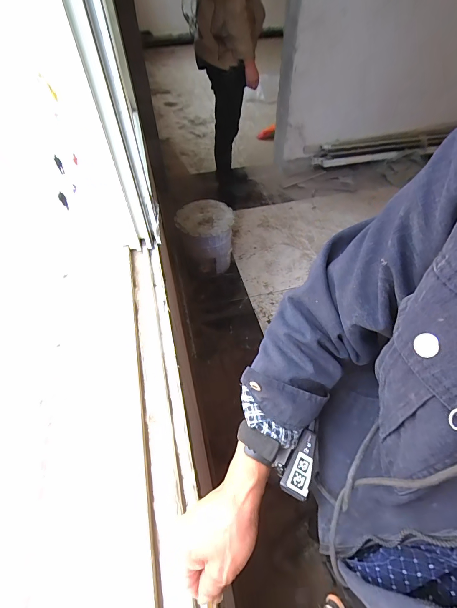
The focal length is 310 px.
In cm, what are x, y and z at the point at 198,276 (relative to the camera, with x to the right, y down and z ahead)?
(-16.0, -14.7, 162.9)

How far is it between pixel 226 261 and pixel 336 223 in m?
0.846

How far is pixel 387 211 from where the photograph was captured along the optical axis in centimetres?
27.1

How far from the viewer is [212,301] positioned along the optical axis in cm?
159.6

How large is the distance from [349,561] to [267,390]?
0.523 feet

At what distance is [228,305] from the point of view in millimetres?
1589

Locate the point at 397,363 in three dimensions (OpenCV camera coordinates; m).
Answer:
(0.127, 0.045, 0.231)

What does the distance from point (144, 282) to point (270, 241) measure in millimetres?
1288

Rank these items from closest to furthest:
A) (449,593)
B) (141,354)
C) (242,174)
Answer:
(449,593)
(141,354)
(242,174)

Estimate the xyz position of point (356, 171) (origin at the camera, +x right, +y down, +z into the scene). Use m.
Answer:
(0.928, -0.961, 2.221)

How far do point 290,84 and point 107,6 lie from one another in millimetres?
1731

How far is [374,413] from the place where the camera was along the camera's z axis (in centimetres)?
37.1

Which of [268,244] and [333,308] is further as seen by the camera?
[268,244]

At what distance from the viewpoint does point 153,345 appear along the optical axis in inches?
23.22

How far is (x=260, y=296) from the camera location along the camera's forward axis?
161.3 cm

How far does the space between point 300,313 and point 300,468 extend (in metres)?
0.173

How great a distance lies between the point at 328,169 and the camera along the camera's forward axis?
223.9cm

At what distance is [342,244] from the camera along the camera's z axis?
34.1 centimetres

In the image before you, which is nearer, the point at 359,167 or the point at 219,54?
the point at 219,54

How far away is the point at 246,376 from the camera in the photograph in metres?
0.332

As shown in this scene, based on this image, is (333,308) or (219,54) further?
(219,54)

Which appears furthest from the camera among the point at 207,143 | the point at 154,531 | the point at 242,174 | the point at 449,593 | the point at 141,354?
the point at 207,143

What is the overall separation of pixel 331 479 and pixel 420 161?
2.686m
